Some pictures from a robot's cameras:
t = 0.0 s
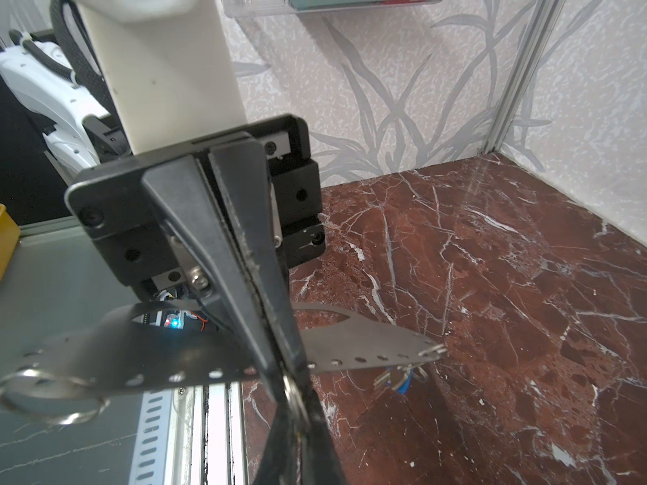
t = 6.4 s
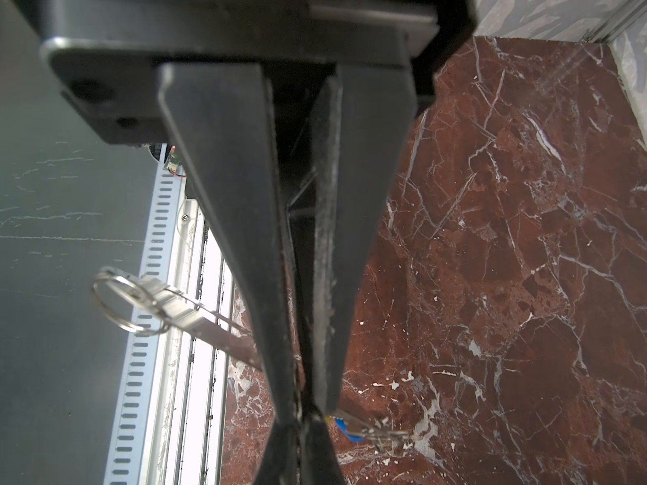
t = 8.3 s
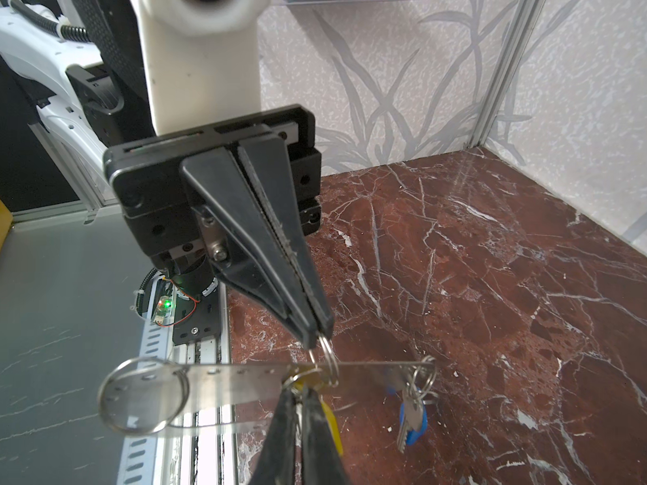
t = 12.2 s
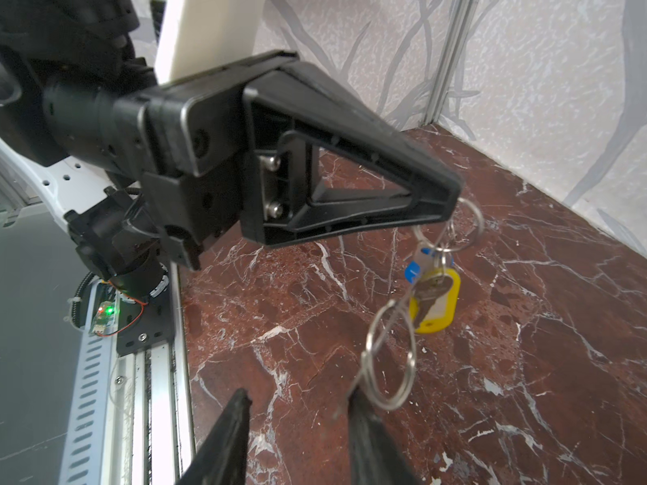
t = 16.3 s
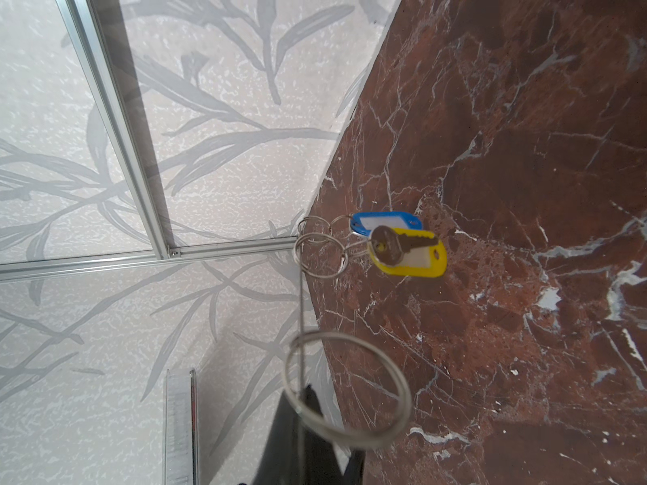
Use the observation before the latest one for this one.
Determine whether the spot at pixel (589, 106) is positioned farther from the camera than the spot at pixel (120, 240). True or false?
True.
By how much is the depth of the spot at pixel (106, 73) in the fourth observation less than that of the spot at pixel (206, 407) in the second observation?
8.2 in.
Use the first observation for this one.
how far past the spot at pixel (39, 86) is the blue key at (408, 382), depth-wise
5.1 in.
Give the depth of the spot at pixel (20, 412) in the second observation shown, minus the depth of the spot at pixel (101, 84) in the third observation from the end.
3.7 in.
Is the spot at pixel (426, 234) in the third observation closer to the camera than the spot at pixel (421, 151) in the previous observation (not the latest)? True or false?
False.
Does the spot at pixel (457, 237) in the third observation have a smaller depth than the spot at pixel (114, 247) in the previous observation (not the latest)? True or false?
False.
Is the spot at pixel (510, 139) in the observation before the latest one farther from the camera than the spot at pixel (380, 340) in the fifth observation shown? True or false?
True.
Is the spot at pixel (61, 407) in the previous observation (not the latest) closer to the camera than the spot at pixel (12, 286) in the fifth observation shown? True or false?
True.
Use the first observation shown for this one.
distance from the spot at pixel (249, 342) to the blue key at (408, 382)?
14.1 in.
